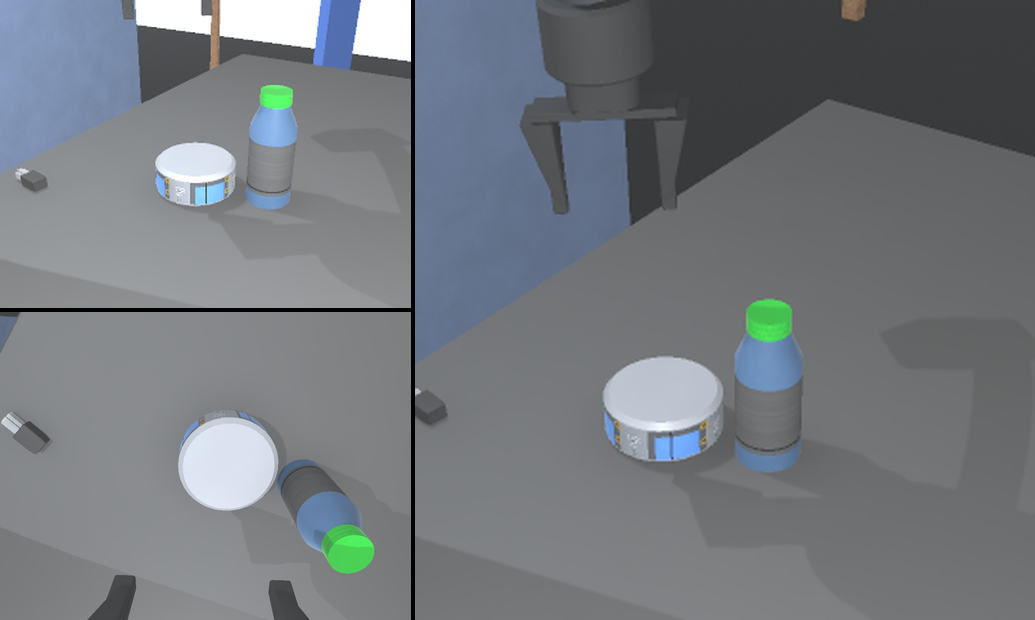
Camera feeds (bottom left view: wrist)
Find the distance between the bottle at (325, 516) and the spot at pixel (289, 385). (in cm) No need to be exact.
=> 12
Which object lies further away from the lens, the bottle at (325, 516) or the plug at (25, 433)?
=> plug
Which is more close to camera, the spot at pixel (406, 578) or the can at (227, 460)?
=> can at (227, 460)
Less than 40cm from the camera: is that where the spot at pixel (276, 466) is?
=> Yes
